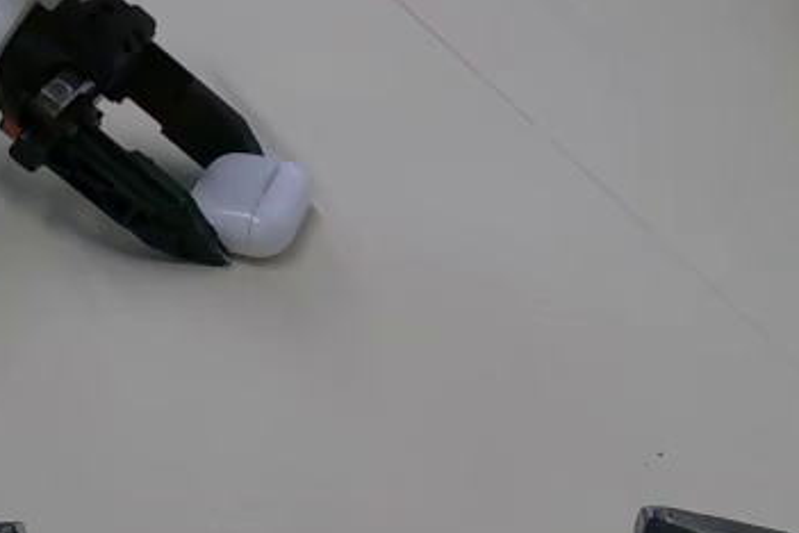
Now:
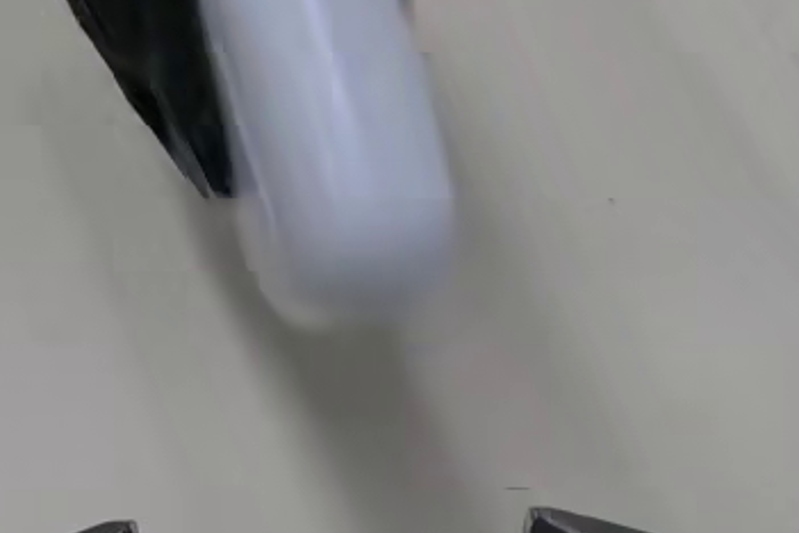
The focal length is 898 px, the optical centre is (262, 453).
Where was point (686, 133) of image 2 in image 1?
[692, 434]
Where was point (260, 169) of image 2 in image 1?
moved
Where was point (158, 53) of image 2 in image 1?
moved
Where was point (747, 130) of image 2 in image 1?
[736, 429]
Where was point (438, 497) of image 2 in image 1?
out of view
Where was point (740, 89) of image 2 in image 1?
[724, 402]
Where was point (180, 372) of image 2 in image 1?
out of view
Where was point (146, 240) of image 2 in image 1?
out of view
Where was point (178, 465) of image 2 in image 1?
out of view
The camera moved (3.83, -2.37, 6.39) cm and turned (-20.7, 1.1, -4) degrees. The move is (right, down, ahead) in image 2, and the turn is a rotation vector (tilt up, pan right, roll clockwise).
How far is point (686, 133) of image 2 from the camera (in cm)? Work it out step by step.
Same point in image 1: (692, 434)
Lens distortion: small
Corrected for the turn = (692, 434) rotated by (20.7, -1.1, 4) degrees = (712, 127)
Shift in x = 712 − 686 = 26 px
Pixels from centre = 712 − 262 = 450 px
Depth = (focal length × move right − pixels from centre × move ahead) ÷ shift = (898 × 3.83 − 450 × 6.39) ÷ 26 = (3439.34 − 2875.5) ÷ 26 = 563.84 ÷ 26 = 21.7 cm
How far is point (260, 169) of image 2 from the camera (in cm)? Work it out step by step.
Same point in image 1: it moved, so can't triangulate
Estimated depth ≈ 10.3 cm
